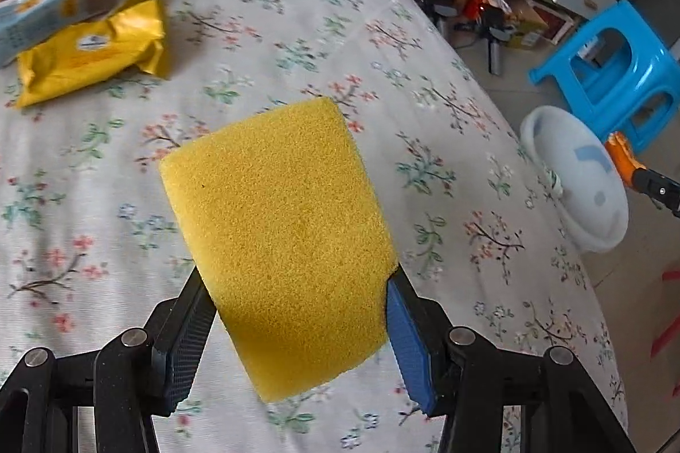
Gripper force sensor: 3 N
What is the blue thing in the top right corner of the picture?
A plastic stool
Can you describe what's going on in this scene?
A black two-fingered gripper is over a table covered with a floral cloth, with a yellow sponge between its fingers. Some packaging lies on the cloth nearby. Beyond the table edge, various household things can be seen on the floor.
Depth of the object located at (25, 222) from the viewer? No need to be exact. Say it as you would aloud.
fifteen centimetres
For the pale blue carton located at (42, 16) and the flat yellow sponge located at (280, 245), which is farther from the camera?
the pale blue carton
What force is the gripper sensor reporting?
The gripper force sensor reports 3 N.
Give me the width of the flat yellow sponge located at (280, 245), please. No need to be exact. Say it as you would aloud.
six centimetres
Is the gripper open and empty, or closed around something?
Closed around something
